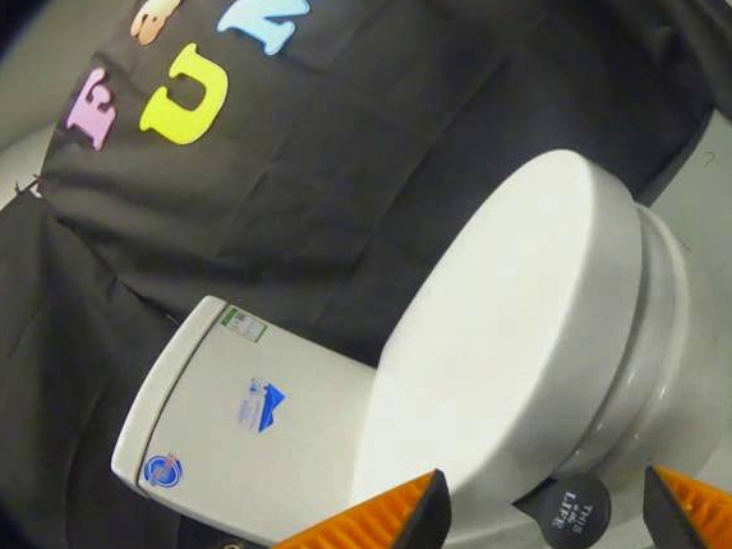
[INFO] depth to the tank at 251,420: 19.6 inches
[INFO] farthest of the black cloth wall at 385,120 and point 262,293: point 262,293
[INFO] lens-to-point 267,67 distance: 40.3 inches
[INFO] point 366,90 observed depth: 38.6 inches
